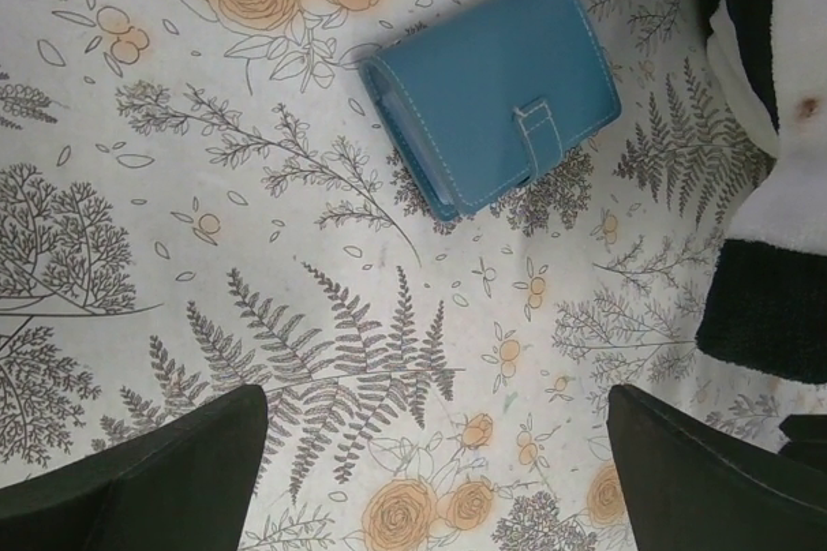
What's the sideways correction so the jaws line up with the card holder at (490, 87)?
The lateral offset of the card holder at (490, 87) from the gripper fingertips is 2 cm right.
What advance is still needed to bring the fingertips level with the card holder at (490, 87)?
The approach-axis offset between the TCP and the card holder at (490, 87) is 15 cm.
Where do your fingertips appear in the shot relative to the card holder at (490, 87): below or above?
The fingertips appear below the card holder at (490, 87) in the shot.
